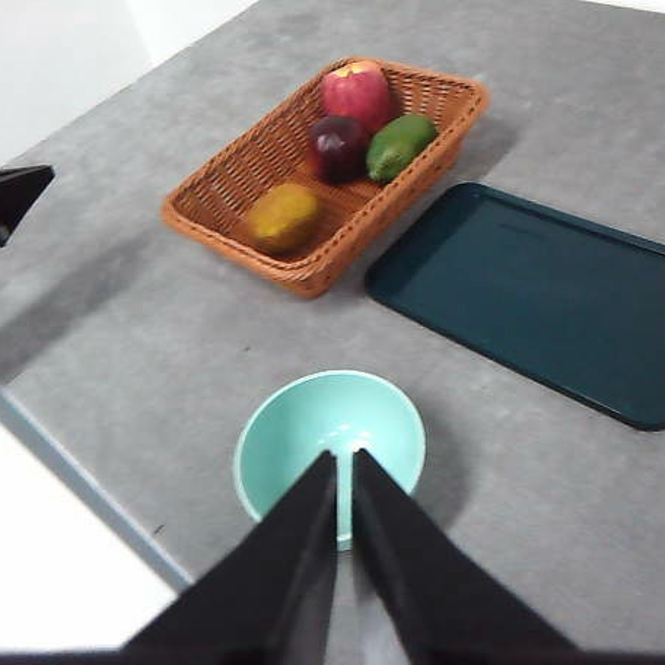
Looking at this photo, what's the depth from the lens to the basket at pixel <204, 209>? Maybe 24.4 in.
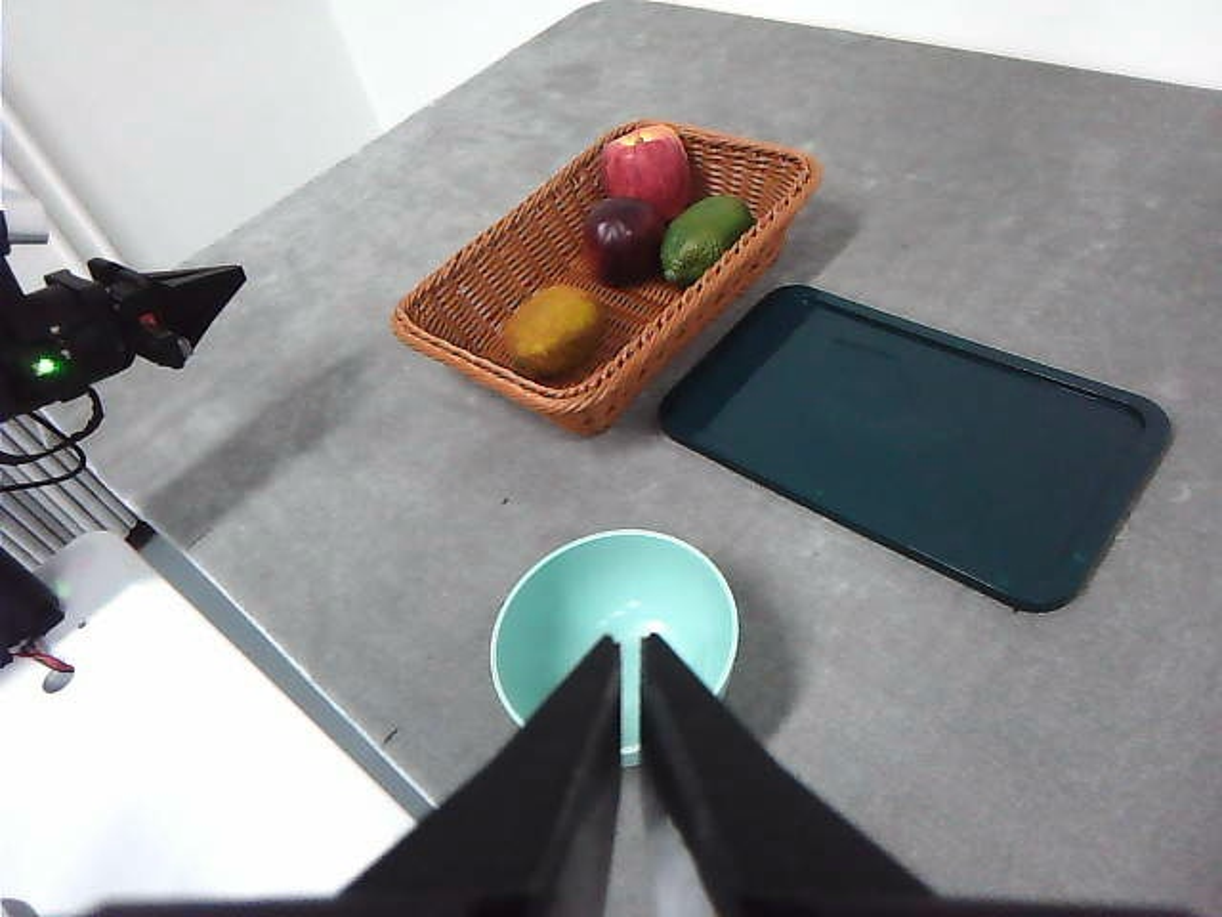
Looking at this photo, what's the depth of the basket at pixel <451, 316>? Maybe 24.4 in.
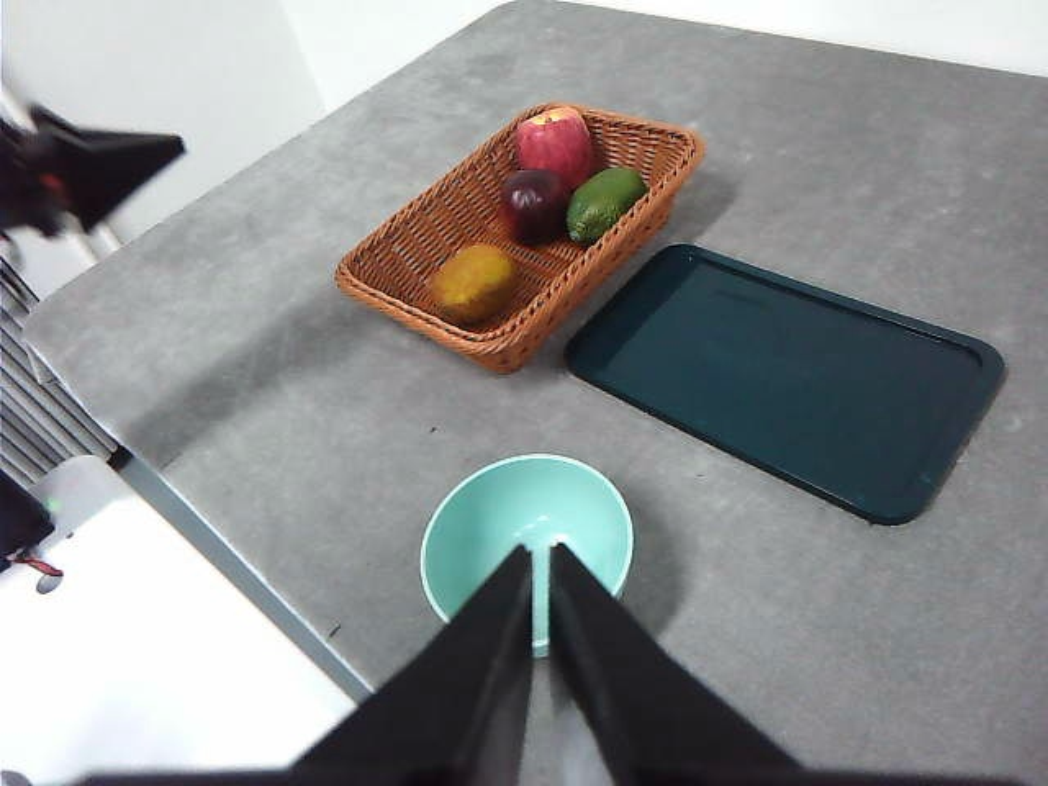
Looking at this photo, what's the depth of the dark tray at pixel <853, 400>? Maybe 19.3 in.
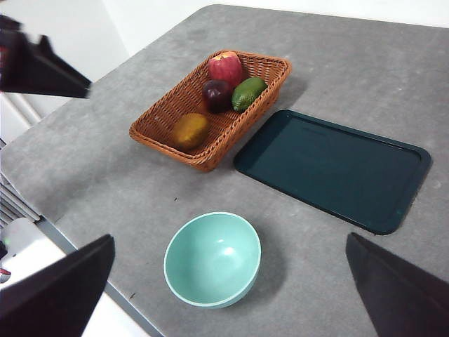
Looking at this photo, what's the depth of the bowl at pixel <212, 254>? Maybe 16.8 in.
